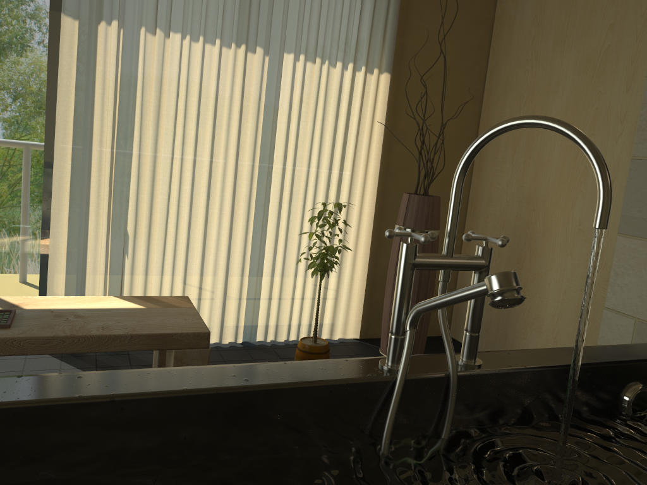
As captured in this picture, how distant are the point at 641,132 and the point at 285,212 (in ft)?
5.81

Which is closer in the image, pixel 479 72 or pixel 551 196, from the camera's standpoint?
pixel 551 196

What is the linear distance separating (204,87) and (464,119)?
5.43ft

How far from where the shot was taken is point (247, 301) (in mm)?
3162

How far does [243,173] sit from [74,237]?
0.90 meters

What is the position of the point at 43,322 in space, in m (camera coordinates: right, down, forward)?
(-1.02, 0.32, 2.05)

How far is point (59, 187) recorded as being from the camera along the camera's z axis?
2.68 meters

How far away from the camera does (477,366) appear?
1.05m

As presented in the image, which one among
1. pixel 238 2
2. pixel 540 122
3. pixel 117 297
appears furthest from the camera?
pixel 238 2

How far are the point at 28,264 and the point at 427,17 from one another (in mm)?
2612

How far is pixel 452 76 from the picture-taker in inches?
136

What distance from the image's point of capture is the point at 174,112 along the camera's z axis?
2.83 metres

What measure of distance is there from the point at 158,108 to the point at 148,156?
24 cm

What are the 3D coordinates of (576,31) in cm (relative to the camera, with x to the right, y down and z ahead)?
(132, -105, 291)

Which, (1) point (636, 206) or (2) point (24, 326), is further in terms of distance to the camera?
(1) point (636, 206)

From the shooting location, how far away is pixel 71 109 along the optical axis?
2.64 m

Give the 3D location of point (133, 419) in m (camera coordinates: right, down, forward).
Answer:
(-0.27, 0.26, 0.79)

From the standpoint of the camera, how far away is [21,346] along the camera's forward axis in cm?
189

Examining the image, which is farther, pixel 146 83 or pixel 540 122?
pixel 146 83

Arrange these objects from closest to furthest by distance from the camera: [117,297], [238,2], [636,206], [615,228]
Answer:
[636,206], [117,297], [615,228], [238,2]

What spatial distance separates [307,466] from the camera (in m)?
0.86

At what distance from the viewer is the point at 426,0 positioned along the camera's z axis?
10.9ft

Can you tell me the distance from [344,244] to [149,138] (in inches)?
48.9
